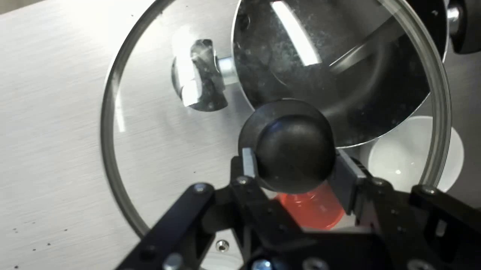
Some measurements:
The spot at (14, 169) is 0 millimetres above the table.
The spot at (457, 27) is 107 millimetres above the table.
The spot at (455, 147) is 52 millimetres above the table.
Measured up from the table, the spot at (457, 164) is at 47 millimetres.
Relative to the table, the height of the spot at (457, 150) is 51 millimetres.
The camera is 432 millimetres above the table.
